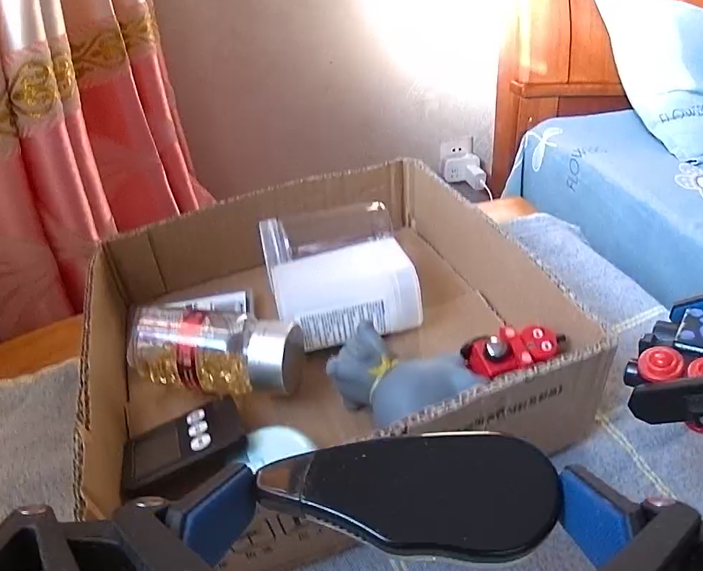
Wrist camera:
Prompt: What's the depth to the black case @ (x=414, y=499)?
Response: Its depth is about 12.8 cm.

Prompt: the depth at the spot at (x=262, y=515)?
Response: Estimated at 19.7 cm.

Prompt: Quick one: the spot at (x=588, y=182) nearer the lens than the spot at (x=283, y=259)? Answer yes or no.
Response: no

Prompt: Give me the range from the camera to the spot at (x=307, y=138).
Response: Its depth is about 110.3 cm.

